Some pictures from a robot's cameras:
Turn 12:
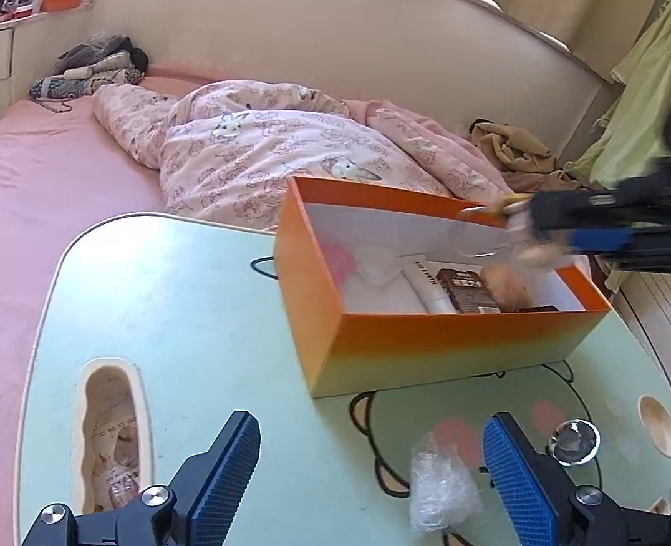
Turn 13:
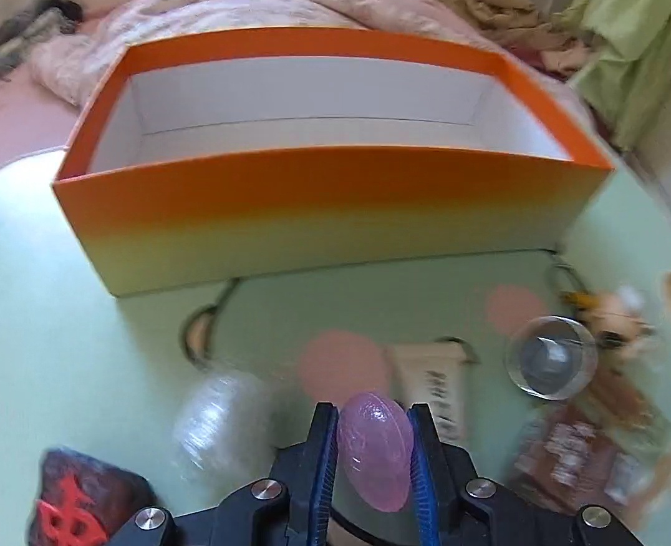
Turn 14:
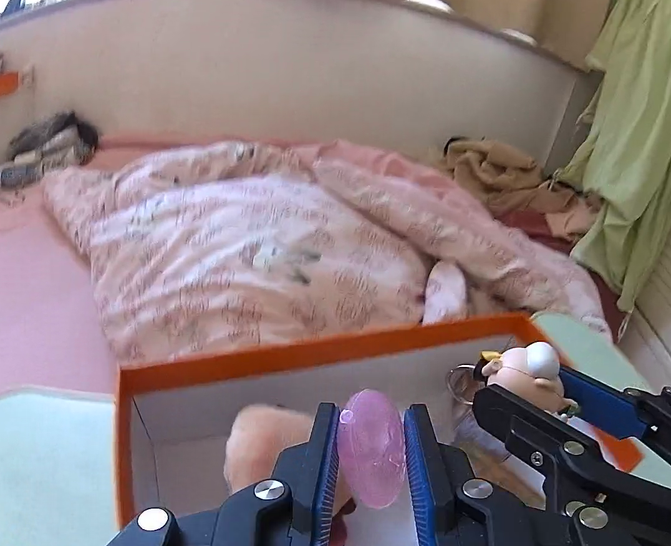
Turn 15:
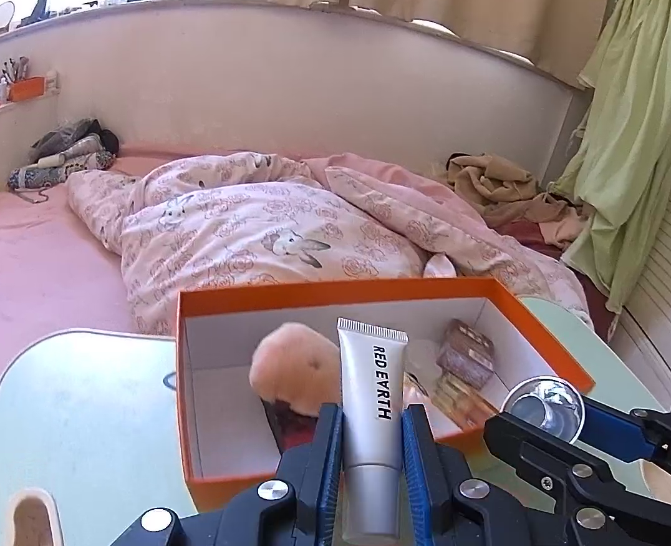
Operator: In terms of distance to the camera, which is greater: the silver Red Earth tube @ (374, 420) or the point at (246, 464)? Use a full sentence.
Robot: Of the two, the silver Red Earth tube @ (374, 420) and the point at (246, 464), the farther is the point at (246, 464).
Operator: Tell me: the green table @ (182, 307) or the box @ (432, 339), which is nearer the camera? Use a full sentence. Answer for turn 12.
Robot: From the camera's viewpoint, the closer of the green table @ (182, 307) and the box @ (432, 339) is the box.
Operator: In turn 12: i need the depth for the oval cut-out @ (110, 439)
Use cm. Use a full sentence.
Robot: The oval cut-out @ (110, 439) has a depth from the camera of 15.3 centimeters.
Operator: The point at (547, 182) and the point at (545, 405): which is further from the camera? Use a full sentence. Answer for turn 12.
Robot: Comparing the point at (547, 182) with the point at (545, 405), the object at greater depth is the point at (547, 182).
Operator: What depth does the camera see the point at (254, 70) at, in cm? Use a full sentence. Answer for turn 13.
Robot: The point at (254, 70) appears at a camera distance of 19.8 centimeters.
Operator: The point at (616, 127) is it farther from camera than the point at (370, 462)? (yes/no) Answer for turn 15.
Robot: Yes
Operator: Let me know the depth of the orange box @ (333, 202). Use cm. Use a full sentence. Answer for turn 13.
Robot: The estimated depth of the orange box @ (333, 202) from the camera is 13.3 centimeters.
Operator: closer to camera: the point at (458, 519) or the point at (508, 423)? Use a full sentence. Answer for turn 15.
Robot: Comparing the point at (458, 519) and the point at (508, 423), the smaller distance from the camera belongs to the point at (458, 519).
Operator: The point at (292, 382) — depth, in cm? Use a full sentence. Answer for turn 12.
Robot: From the lens, the point at (292, 382) is about 21.1 centimeters away.
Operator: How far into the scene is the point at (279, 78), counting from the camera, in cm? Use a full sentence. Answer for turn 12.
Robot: The point at (279, 78) is at a depth of 120.9 centimeters.
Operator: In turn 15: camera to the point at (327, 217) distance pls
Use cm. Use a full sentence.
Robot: The camera's distance to the point at (327, 217) comes out to 51.2 centimeters.
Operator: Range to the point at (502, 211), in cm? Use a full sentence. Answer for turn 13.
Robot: The camera's distance to the point at (502, 211) comes out to 15.9 centimeters.
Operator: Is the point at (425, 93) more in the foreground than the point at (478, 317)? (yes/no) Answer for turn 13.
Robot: No
